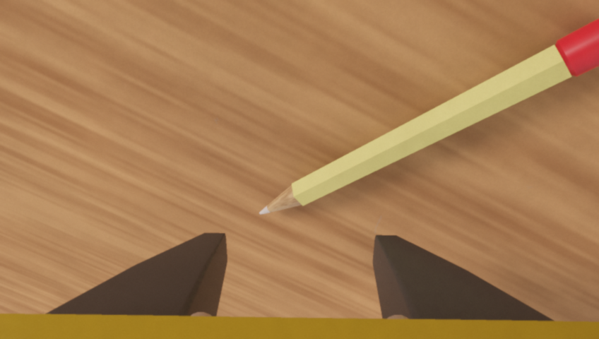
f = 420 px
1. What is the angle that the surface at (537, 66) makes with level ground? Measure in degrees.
60°.
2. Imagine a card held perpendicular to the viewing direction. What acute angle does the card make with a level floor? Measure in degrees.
42°.
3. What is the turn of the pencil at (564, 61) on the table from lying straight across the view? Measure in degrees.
41°.
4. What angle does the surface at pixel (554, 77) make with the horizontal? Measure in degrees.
0°.
